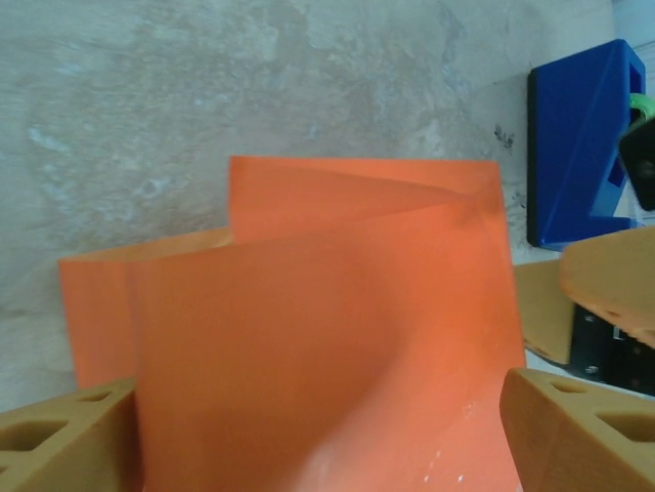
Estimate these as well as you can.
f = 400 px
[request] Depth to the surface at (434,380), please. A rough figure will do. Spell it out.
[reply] eleven centimetres
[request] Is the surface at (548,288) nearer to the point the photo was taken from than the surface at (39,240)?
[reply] no
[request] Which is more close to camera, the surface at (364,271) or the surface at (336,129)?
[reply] the surface at (364,271)
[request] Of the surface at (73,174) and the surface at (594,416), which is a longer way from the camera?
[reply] the surface at (73,174)
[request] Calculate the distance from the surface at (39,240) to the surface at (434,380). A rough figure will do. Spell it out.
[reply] twelve centimetres
